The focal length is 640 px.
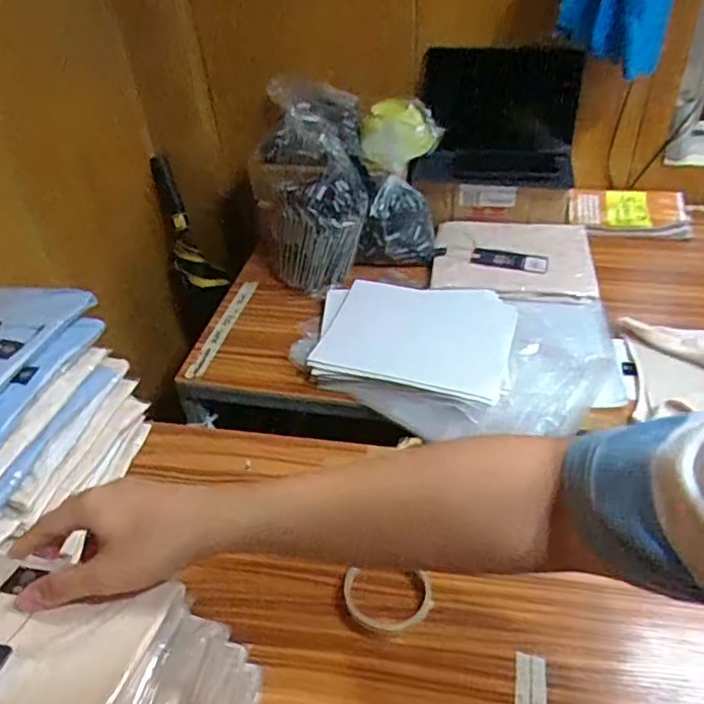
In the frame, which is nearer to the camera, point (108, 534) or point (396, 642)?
point (108, 534)

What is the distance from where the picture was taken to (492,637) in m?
0.600

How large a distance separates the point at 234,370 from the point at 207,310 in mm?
434

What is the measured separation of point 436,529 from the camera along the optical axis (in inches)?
16.60

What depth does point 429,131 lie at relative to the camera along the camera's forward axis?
1.051 metres

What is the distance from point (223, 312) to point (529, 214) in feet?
1.846

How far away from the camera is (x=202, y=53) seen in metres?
1.054

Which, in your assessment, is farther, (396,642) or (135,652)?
(396,642)

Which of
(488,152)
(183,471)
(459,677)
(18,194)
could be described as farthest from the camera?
(488,152)

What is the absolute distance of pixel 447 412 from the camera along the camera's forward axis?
30.98 inches

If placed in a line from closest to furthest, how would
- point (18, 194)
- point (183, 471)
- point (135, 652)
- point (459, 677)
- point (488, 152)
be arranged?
1. point (135, 652)
2. point (459, 677)
3. point (183, 471)
4. point (18, 194)
5. point (488, 152)

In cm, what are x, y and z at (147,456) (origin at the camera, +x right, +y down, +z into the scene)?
(-25.2, 12.9, 78.6)

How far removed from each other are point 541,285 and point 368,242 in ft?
0.921

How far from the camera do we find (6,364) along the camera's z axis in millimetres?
594

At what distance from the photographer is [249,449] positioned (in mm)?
784

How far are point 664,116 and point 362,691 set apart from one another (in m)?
1.156

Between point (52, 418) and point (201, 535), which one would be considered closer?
point (201, 535)

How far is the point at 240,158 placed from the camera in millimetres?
1170

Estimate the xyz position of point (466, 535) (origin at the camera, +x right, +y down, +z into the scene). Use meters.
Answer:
(0.075, 0.120, 0.419)

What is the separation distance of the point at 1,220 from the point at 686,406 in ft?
3.404

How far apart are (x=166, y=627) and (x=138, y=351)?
3.063 ft

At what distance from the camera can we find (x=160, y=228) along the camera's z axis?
1.208 metres

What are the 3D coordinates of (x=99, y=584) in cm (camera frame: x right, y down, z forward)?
(-16.7, 15.4, 42.3)
